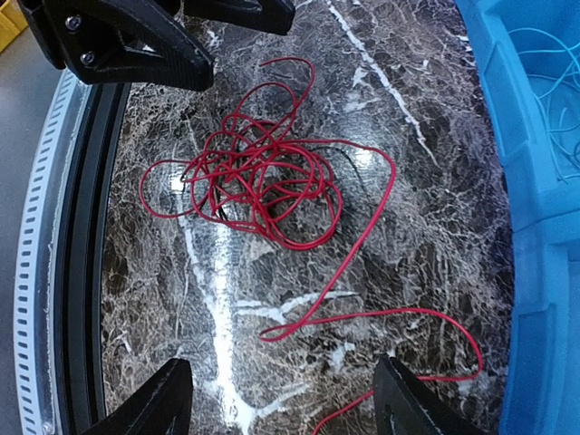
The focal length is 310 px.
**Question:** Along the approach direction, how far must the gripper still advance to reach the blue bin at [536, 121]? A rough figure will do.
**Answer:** About 7 centimetres.

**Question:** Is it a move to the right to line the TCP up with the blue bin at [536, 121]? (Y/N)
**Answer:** Y.

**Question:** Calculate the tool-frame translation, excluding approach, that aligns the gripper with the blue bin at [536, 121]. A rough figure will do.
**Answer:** Right by 13 centimetres, then up by 8 centimetres.

